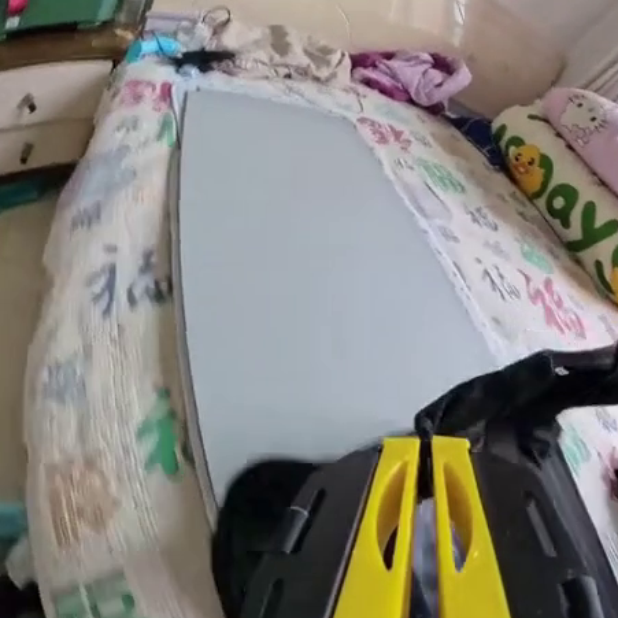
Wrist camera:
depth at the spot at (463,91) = 1.90 meters
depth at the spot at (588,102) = 1.20 meters
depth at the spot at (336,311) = 0.57 meters
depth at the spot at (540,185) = 1.35 meters
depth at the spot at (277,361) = 0.48 meters
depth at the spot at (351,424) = 0.44 meters
